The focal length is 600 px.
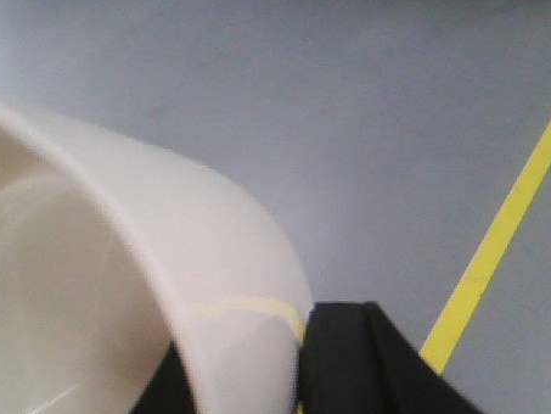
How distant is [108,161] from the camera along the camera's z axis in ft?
0.340

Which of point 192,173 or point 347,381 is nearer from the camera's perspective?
point 347,381

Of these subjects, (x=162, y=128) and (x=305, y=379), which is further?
(x=162, y=128)

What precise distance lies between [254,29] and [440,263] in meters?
1.147

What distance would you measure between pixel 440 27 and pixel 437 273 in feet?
3.392

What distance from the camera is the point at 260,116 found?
5.695ft

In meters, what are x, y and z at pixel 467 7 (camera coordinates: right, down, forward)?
(0.665, -0.689, 2.076)

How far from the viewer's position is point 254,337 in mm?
99

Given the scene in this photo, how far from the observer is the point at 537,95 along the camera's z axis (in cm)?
171.0

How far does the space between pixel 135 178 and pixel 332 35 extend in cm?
200.4

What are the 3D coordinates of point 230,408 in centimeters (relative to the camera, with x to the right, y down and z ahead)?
(-0.6, 2.8, 8.7)

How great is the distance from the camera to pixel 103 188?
0.096 meters

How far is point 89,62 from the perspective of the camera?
201.8cm

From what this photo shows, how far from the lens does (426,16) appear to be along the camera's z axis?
2057 mm

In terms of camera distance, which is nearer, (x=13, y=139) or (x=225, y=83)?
(x=13, y=139)

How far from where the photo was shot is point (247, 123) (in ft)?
5.620

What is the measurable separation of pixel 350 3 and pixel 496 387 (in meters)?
1.500

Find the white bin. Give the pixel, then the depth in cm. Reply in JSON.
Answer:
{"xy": [72, 277], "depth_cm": 16.3}
